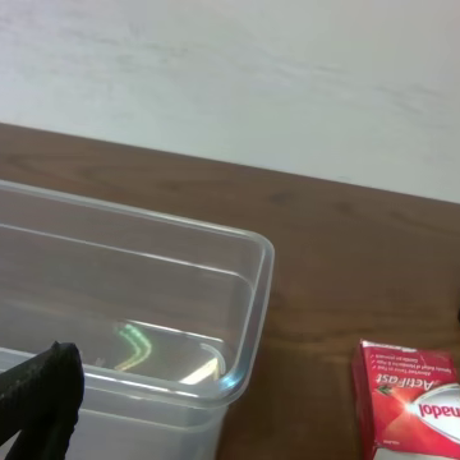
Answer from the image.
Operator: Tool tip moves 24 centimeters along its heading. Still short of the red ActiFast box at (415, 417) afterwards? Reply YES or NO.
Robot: NO
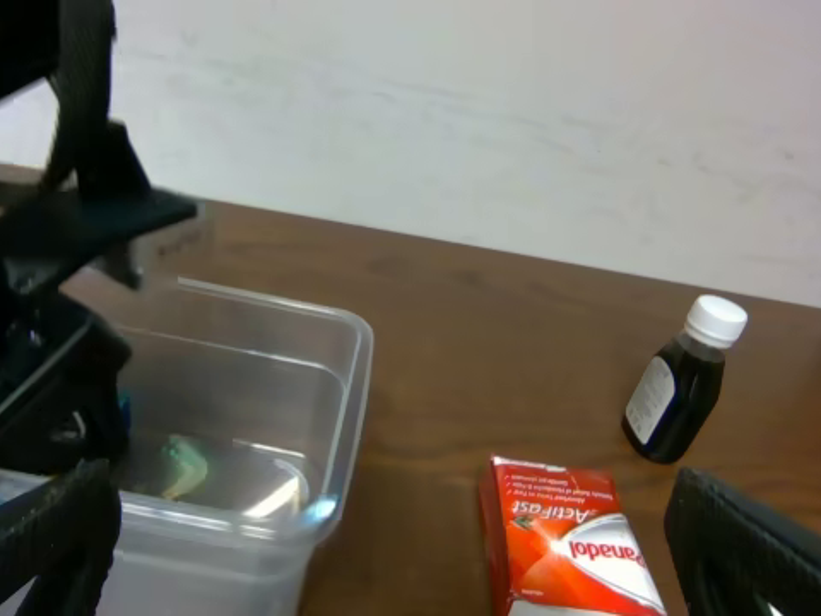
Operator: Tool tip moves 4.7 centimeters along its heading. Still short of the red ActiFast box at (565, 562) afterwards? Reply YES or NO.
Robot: YES
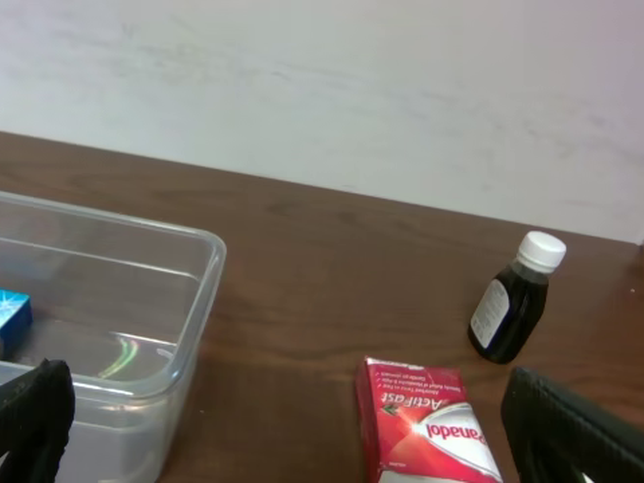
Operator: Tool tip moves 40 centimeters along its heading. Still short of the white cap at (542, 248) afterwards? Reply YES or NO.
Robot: NO
